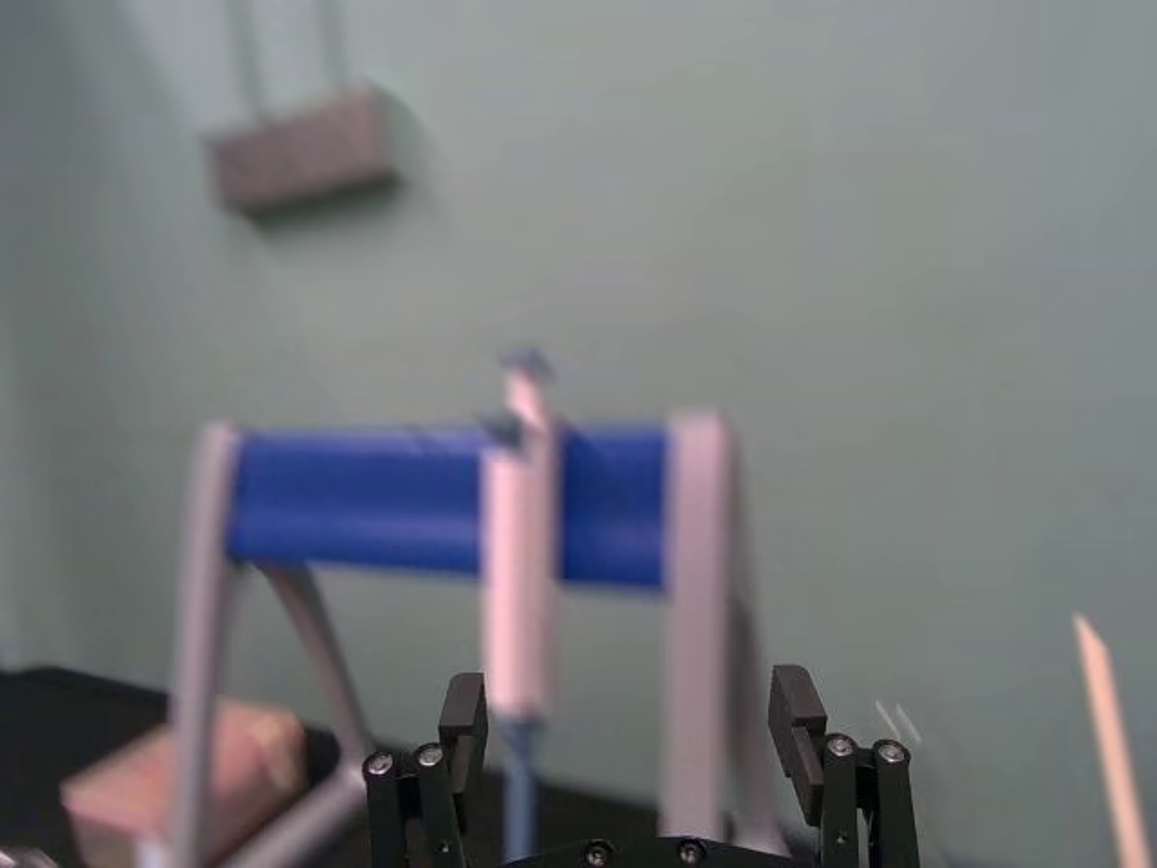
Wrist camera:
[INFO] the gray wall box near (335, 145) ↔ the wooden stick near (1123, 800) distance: 82.4cm.
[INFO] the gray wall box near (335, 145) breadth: 9.5cm.
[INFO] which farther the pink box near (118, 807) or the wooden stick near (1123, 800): The pink box.
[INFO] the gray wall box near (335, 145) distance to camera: 76.3cm.
